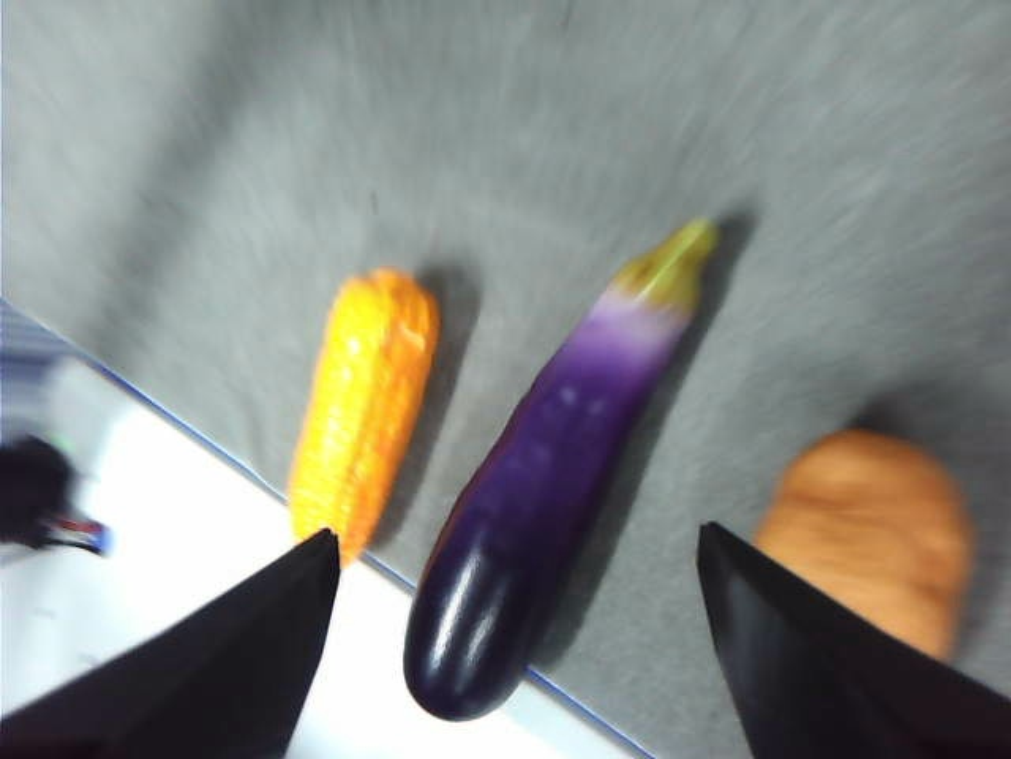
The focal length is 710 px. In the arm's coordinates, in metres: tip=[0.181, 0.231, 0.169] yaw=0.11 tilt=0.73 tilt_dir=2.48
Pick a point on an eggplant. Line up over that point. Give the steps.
Eggplant: at (544, 473)
Spot straight below the gripper: (748, 507)
Gap right in the image ~ -0.060 m
Gap up in the image ~ 0.011 m
Image right, in the arm's axes = (cos(yaw), sin(yaw)) = (cos(0.11), sin(0.11)) = (0.994, 0.110)
Image up, in the arm's axes = (-sin(yaw), cos(yaw)) = (-0.110, 0.994)
Move = gap right * image right + gap up * image up = -0.060 * (0.994, 0.110) + 0.011 * (-0.110, 0.994) = (-0.061, 0.004) m
New position = tip + move = (0.181, 0.231) + (-0.061, 0.004) = (0.120, 0.235) m
Length of the move = sqrt((-0.061)**2 + 0.004**2) = 0.061 m
Lined up before the move (within 0.02 m)? 0.061 >= 0.02, so no
